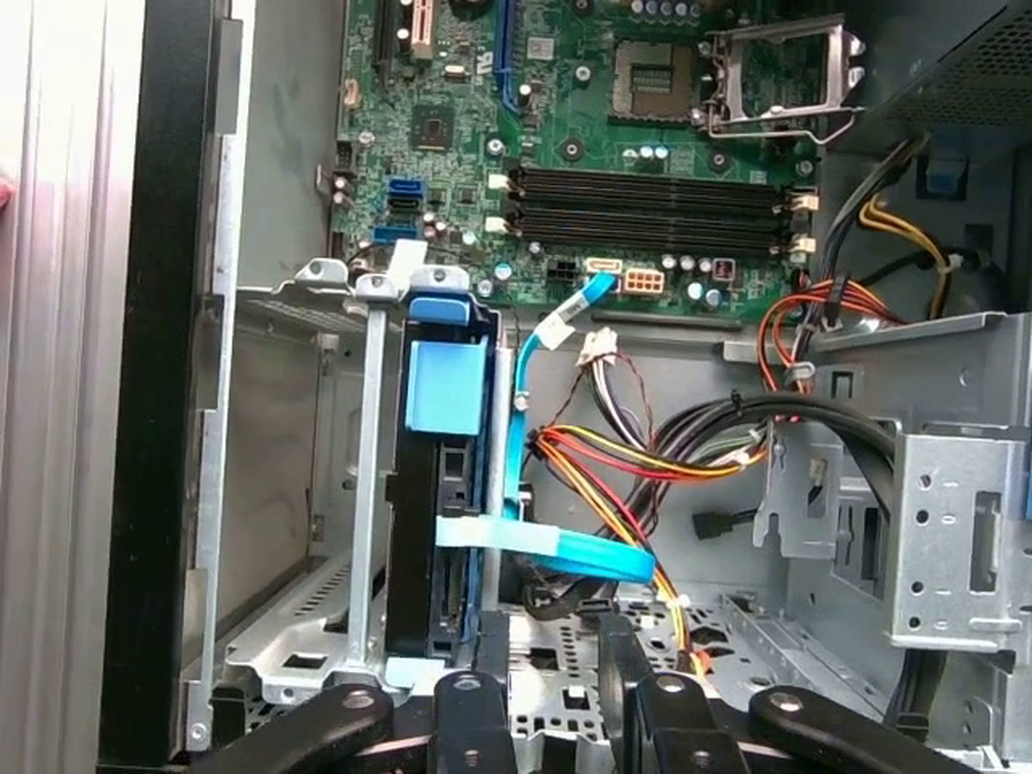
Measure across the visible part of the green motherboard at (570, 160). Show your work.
Physical size ≈ 24.1 cm
Endpoints: (337, 160), (815, 160)
Size in the image = 815 - 337 = 478 px
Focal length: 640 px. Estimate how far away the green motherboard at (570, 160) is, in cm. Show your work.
Depth = focal length * physical size / size in the image = 640 * 24.1 / 478 = 32.3 cm
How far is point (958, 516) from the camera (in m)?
0.178
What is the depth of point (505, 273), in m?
0.316
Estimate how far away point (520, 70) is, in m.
0.324
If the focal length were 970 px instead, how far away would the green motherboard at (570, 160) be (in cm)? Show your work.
Depth = focal length * physical size / size in the image = 970 * 24.1 / 478 = 48.9 cm
